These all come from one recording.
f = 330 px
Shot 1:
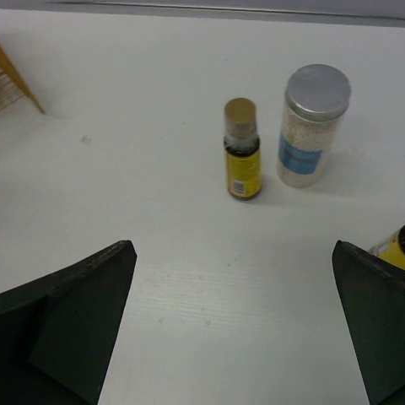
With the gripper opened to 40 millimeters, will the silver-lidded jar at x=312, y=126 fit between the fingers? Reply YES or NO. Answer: NO.
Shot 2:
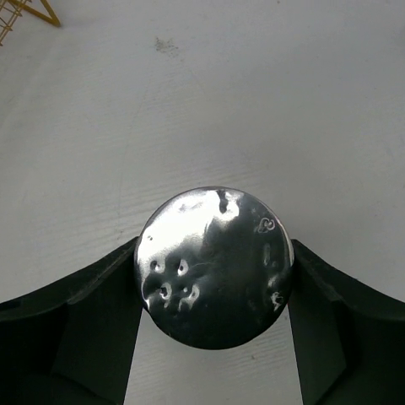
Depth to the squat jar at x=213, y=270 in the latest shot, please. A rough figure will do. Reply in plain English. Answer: 108 millimeters.
